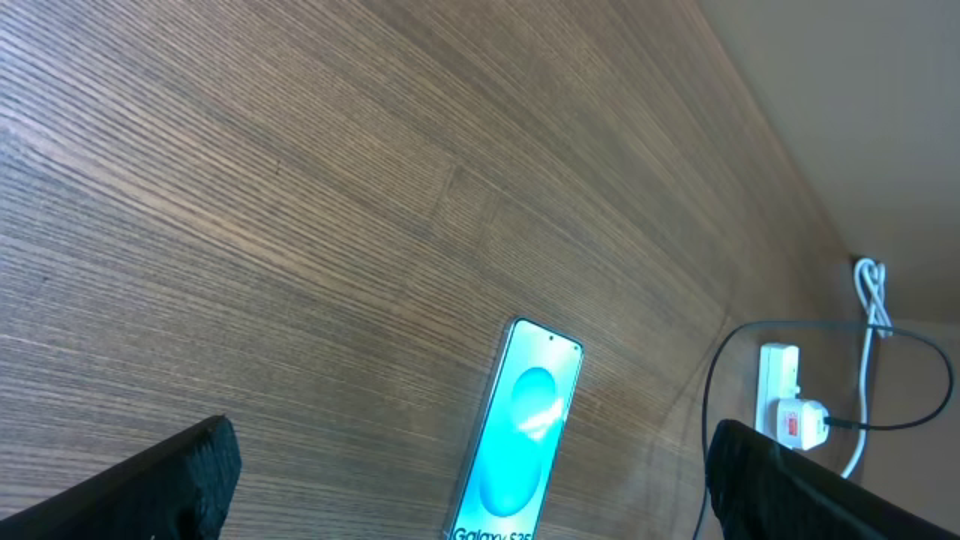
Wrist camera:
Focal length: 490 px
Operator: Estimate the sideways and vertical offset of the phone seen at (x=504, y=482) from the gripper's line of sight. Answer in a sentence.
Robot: The planar move that aligns the end effector with the phone is 1.6 cm right and 17.7 cm down.
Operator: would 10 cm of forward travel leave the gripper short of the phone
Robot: Yes
